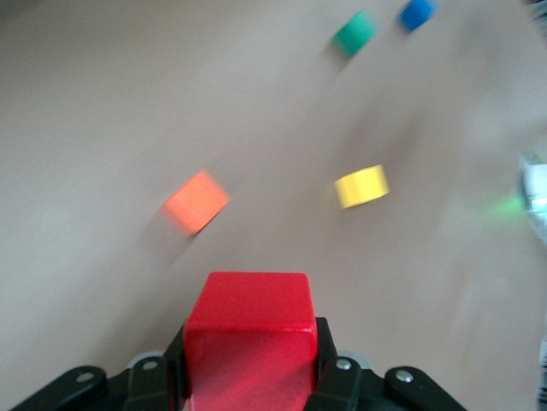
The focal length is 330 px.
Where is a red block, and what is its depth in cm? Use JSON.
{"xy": [249, 327], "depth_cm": 11.5}
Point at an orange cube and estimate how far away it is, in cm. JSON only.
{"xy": [200, 199], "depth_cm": 39.5}
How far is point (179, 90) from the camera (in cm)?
45.8
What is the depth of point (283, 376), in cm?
11.6
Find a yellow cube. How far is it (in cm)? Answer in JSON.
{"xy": [363, 186], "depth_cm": 54.6}
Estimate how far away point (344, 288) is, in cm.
53.2
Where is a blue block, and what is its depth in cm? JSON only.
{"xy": [414, 14], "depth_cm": 73.1}
